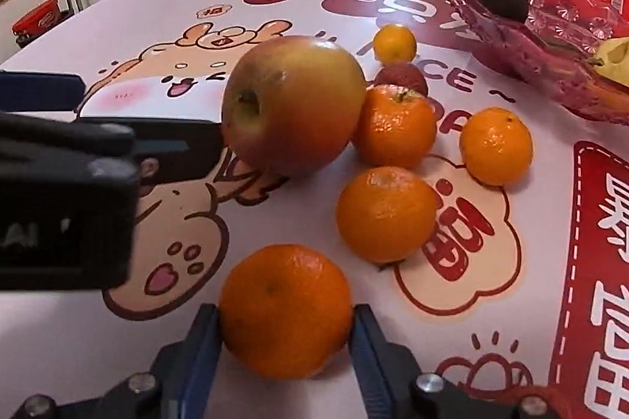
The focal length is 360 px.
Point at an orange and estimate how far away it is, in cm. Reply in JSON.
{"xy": [284, 307], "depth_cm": 10.4}
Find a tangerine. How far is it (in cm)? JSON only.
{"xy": [396, 130], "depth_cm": 15.6}
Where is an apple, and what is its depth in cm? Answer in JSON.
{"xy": [294, 95], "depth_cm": 13.2}
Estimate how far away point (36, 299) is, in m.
0.148
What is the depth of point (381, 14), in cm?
30.3
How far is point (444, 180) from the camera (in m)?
0.173
